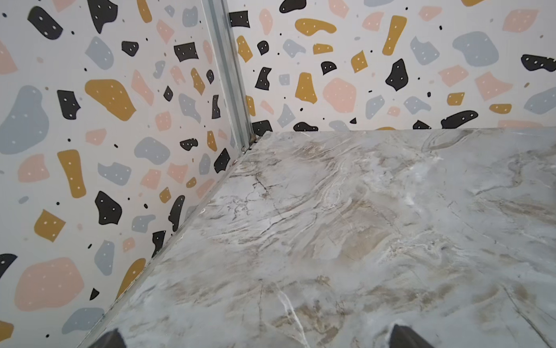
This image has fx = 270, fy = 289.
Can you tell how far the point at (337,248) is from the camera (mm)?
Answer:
Around 276 millimetres.
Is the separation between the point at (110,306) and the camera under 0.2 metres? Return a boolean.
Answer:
false
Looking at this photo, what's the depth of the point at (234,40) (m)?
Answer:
0.505 metres.
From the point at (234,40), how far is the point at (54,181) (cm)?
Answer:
That's roughly 37.2 centimetres.
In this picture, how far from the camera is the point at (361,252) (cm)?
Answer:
Looks like 26.7 centimetres.
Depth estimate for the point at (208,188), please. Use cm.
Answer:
About 49.0 centimetres.
